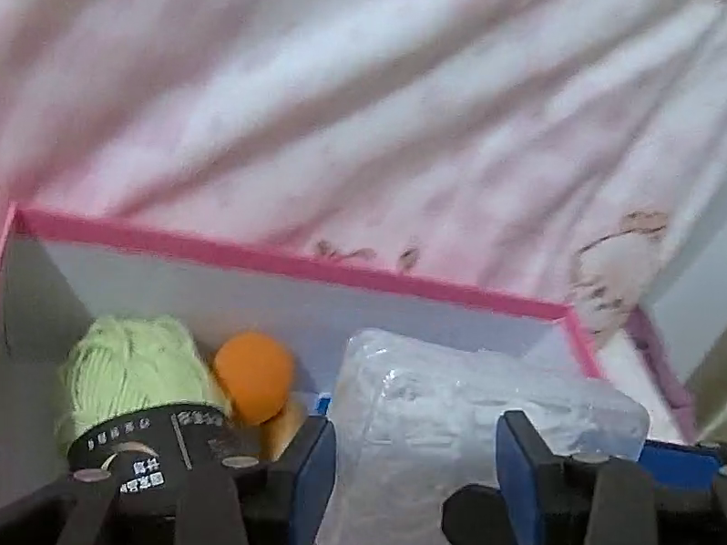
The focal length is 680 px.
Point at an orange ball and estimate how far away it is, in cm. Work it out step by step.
Pixel: (250, 365)
Edges: (239, 335), (276, 415)
Size in pixels = √((276 − 239)² + (415 − 335)²) = 88 px
Real size ≈ 4.1 cm
Distance = focal length × real size / size in pixels = 680 × 4.1 / 88 = 31.7 cm
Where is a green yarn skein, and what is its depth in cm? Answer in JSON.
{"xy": [129, 365], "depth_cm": 25.1}
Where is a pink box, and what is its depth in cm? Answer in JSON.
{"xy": [64, 272], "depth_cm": 25.4}
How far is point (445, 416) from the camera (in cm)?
15.7
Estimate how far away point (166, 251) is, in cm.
26.1
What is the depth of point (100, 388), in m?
0.245
